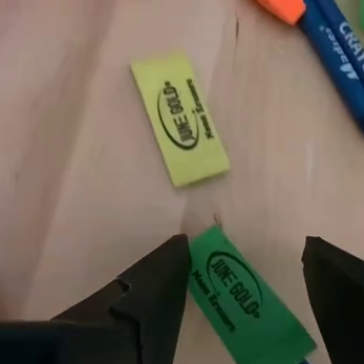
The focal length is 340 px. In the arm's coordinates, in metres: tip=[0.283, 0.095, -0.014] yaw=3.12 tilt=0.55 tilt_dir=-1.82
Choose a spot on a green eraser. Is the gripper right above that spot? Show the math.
Green eraser: at (250, 299)
Spot straight below the gripper: (244, 248)
Gap right in the picture ≈ -0.001 m
Gap up in the picture ≈ -0.017 m
Picture right, in the arm's axes = (cos(yaw), sin(yaw)) = (cos(3.12), sin(3.12)) = (-1.000, 0.022)
Picture up, in the arm's axes = (-sin(yaw), cos(yaw)) = (-0.022, -1.000)
Move = gap right × picture right + gap up × picture up = -0.001 × (-1.000, 0.022) + (-0.017) × (-0.022, -1.000) = (0.001, 0.017) m
Goal = tip + move = (0.283, 0.095) + (0.001, 0.017) = (0.284, 0.112) m
Length of the move = √(0.001² + 0.017²) = 0.017 m
Lined up (within 0.02 m)? 0.017 < 0.02, so yes
